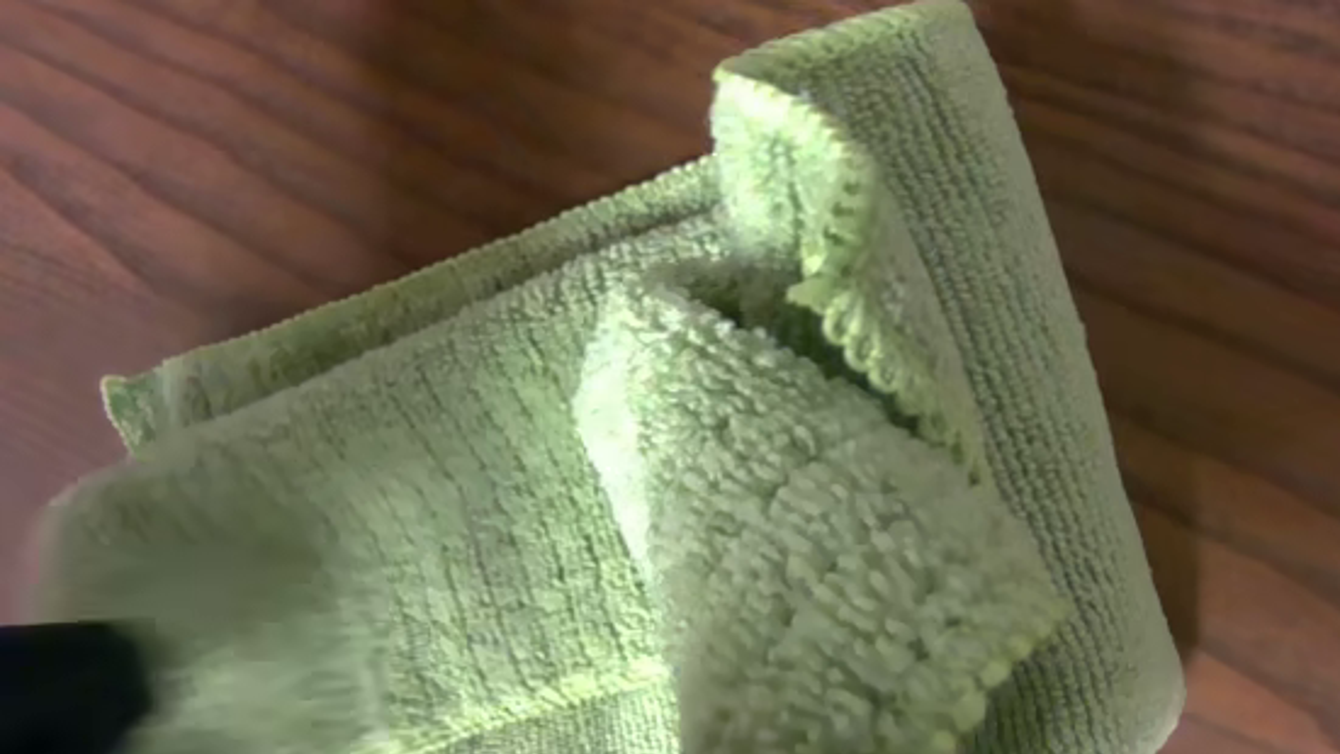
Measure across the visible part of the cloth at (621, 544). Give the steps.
True size ~ 16.3 cm
Edge pixels: (155, 679), (1099, 406)
Apparent size = sqrt((1099 - 155)**2 + (679 - 406)**2) = 983 px
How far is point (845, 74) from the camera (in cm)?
11.4
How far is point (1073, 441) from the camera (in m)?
0.116
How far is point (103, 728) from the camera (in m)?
0.126
